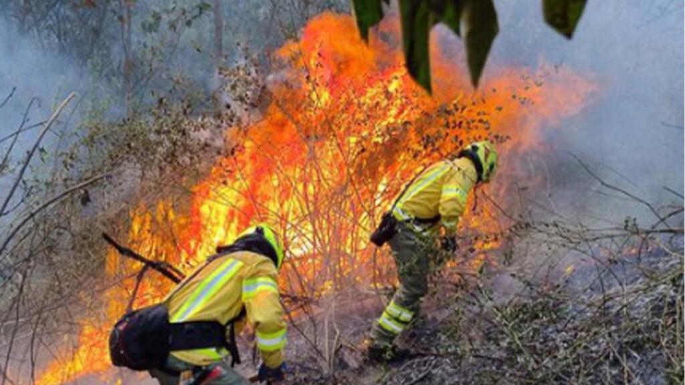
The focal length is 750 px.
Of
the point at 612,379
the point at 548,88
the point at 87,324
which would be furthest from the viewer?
the point at 548,88

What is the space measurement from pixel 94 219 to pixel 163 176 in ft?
2.72

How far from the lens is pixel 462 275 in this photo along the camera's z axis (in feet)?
18.7

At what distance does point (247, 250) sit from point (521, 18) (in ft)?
22.5

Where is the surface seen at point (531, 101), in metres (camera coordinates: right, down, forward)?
(2.23, -1.07, 8.86)

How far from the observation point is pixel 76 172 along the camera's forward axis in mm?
8914

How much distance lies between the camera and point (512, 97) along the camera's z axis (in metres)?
8.73

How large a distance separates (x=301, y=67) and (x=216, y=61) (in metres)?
5.82

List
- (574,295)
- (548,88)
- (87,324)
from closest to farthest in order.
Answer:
(574,295) → (87,324) → (548,88)

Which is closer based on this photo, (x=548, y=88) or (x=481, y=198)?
(x=481, y=198)

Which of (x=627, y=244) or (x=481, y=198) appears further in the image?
(x=481, y=198)

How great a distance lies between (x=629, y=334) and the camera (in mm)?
4301

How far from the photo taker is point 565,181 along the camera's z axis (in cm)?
999

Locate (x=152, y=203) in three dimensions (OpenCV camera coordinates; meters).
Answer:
(-1.88, 0.11, 7.39)

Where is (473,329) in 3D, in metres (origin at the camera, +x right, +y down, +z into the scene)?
(0.90, 0.95, 5.17)

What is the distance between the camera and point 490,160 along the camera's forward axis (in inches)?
232

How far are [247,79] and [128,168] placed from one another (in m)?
1.51

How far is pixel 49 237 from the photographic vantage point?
20.9 feet

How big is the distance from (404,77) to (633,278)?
118 inches

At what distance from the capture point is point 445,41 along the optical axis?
9109 mm

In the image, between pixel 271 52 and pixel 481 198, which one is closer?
pixel 481 198

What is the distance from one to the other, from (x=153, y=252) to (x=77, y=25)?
11562 millimetres

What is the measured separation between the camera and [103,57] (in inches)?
703
